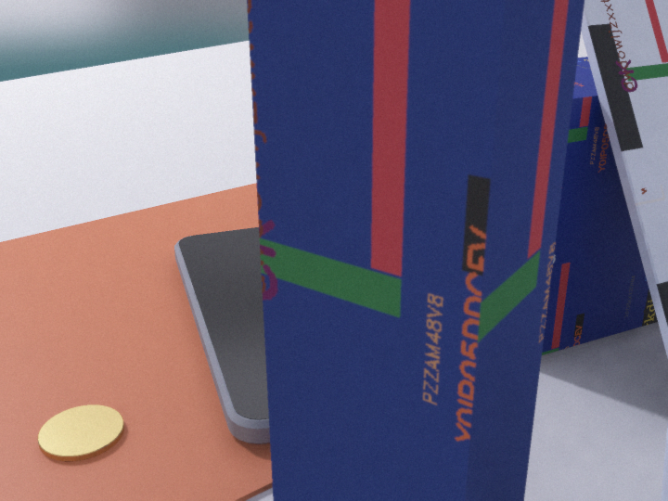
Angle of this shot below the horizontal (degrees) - 24 deg
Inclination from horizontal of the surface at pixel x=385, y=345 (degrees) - 90 deg
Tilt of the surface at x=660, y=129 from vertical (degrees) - 31 deg
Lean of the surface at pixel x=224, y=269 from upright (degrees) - 90 deg
